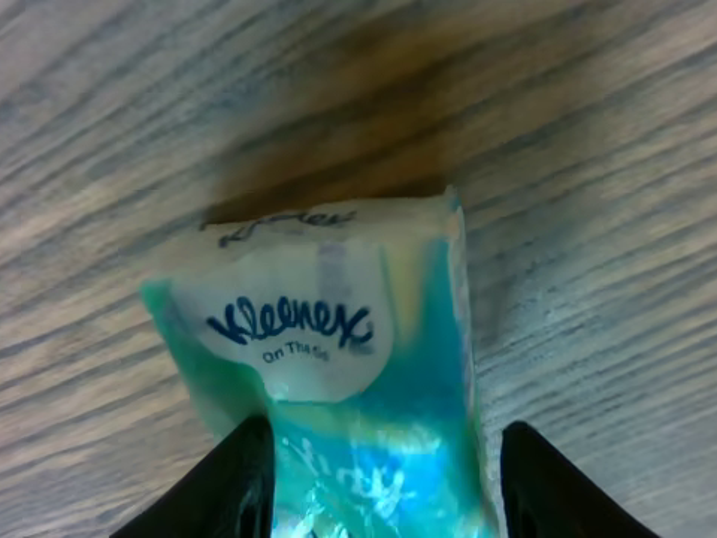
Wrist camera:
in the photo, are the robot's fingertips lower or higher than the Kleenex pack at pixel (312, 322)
lower
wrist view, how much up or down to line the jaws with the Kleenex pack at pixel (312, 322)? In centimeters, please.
3.2 up
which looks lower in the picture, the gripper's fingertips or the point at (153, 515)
the point at (153, 515)
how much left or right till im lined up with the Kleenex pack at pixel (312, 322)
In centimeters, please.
1.4 left
